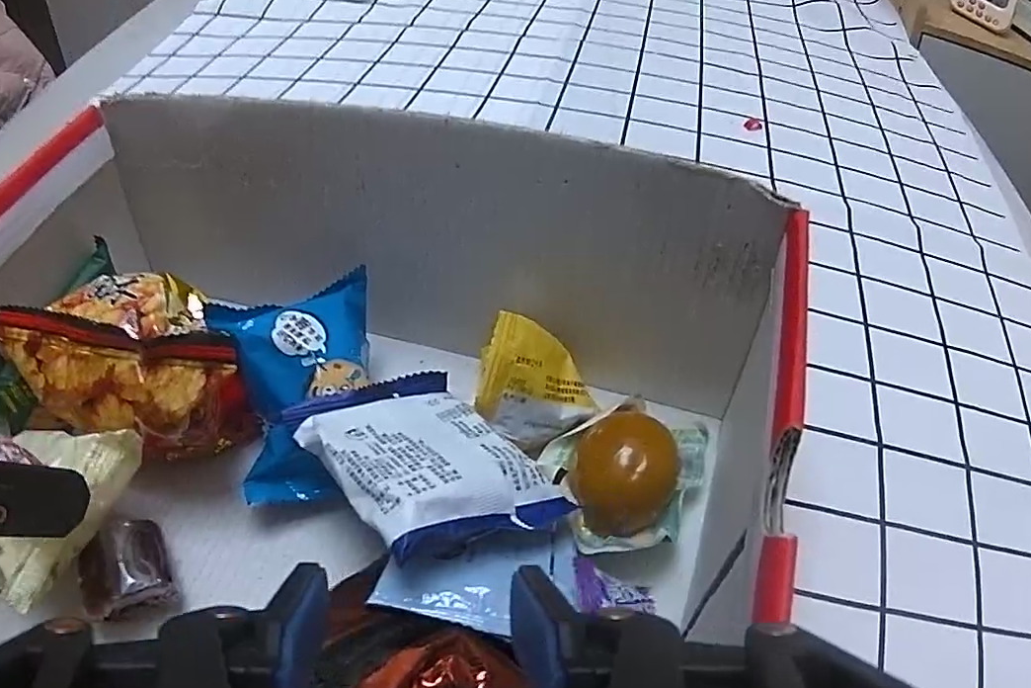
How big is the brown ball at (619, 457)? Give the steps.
True size ≈ 4.0 cm
Edge pixels: (604, 419), (648, 526)
Apparent size = √((648 − 604)² + (526 − 419)²) = 116 px
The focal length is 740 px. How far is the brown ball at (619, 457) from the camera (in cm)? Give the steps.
Depth = focal length × true size ÷ apparent size = 740 × 4.0 ÷ 116 = 25.5 cm
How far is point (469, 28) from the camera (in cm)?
54.2
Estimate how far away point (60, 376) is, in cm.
24.0
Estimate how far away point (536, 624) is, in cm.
11.1
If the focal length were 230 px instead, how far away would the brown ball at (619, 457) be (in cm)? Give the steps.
Depth = focal length × true size ÷ apparent size = 230 × 4.0 ÷ 116 = 7.9 cm
